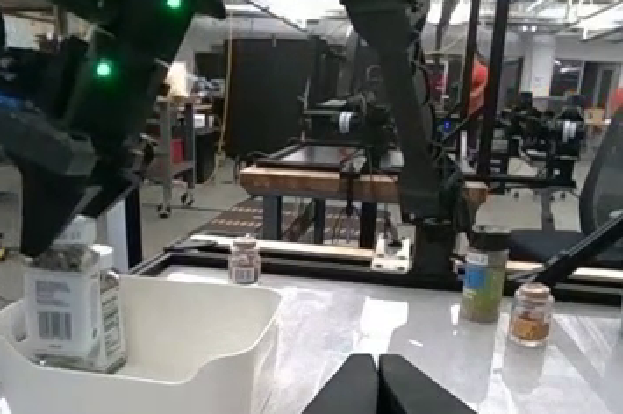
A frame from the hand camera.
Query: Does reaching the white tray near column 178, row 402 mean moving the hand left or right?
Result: Left
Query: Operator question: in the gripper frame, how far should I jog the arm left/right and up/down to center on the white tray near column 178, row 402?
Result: 10.8 cm left; 14.2 cm down
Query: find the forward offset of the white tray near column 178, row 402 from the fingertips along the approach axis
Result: 22.2 cm
